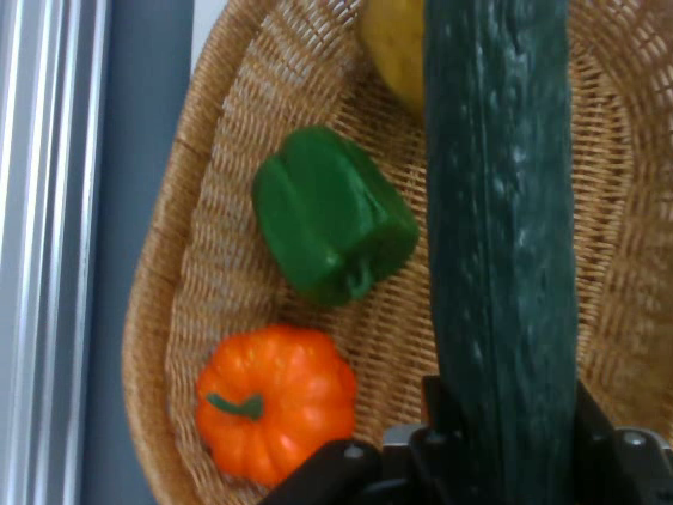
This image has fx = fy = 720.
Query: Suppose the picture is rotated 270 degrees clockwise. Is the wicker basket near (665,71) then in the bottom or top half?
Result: Top
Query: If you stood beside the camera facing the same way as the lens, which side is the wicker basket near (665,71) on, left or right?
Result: Right
